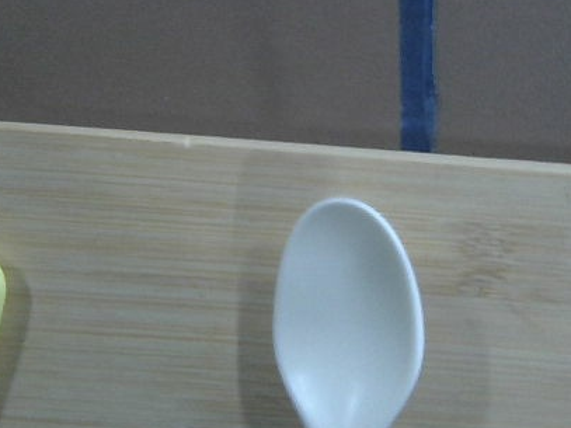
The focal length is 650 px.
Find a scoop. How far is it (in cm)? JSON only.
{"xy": [348, 338], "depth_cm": 14.5}
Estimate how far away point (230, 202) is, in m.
0.162
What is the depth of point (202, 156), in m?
0.162
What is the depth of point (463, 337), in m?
0.163
